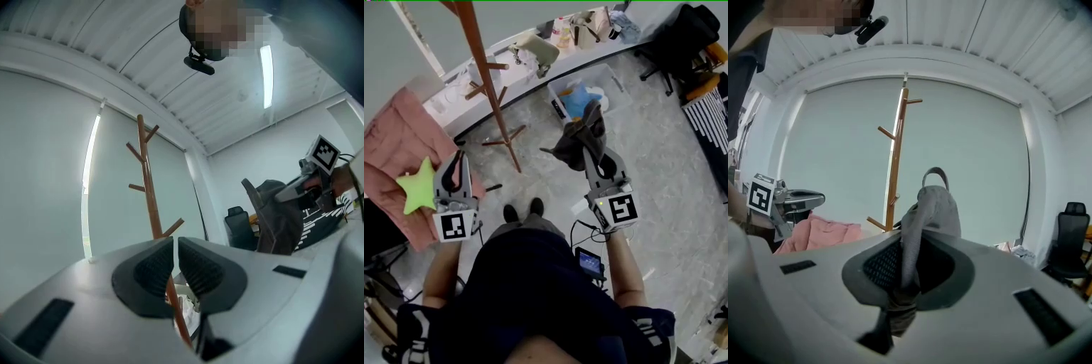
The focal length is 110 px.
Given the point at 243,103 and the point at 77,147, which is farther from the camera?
the point at 243,103

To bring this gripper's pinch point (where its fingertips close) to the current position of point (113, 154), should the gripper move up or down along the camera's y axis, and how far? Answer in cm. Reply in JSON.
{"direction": "up", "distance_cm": 32.1}

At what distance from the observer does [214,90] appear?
1.596 meters

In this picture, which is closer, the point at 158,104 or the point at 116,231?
the point at 116,231

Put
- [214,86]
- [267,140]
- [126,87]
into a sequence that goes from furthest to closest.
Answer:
[267,140], [214,86], [126,87]

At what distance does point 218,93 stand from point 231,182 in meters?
2.269

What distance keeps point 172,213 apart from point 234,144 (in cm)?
292.3

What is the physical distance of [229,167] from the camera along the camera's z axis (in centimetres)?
306.1

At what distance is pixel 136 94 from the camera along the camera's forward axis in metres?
1.196

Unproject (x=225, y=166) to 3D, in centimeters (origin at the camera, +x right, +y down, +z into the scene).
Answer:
(131.6, -45.9, 311.6)

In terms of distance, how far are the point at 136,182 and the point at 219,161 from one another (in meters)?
2.829

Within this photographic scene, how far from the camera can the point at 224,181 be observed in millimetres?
3062

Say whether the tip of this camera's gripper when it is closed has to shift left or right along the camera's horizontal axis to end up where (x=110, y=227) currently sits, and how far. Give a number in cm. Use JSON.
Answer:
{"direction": "left", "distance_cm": 51.6}

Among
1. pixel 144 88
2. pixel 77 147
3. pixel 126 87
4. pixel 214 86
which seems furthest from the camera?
pixel 214 86

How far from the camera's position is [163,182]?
143.1cm

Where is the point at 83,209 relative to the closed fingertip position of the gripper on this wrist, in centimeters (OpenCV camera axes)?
(-65.2, 13.1, 43.1)

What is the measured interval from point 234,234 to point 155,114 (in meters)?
2.874

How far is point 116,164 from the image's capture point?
901mm

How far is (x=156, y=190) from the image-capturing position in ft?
4.153

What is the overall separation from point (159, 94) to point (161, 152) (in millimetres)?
1009

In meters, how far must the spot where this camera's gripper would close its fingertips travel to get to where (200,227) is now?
1.953

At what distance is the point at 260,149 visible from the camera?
268.7cm

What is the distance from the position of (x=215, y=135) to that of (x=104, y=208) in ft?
10.036

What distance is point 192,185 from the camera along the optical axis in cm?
224.8

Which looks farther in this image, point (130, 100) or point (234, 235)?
point (234, 235)

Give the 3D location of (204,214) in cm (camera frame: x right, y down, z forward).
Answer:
(45.4, 66.5, 209.9)

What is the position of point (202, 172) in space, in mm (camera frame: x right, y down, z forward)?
(461, -211, 2340)
